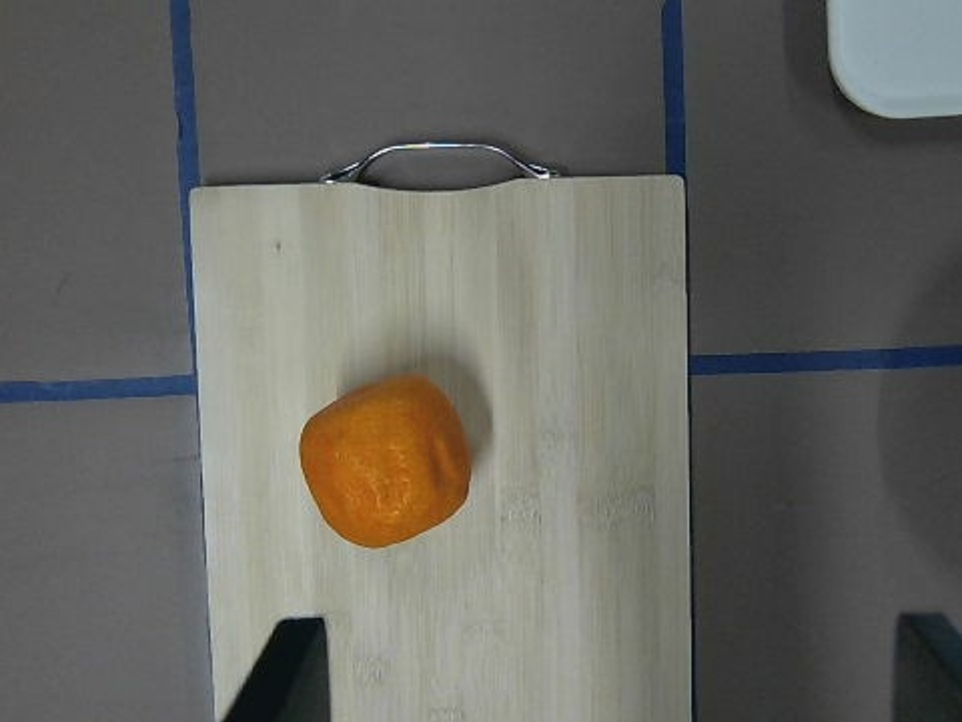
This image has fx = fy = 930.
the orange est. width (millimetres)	72
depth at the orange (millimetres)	393
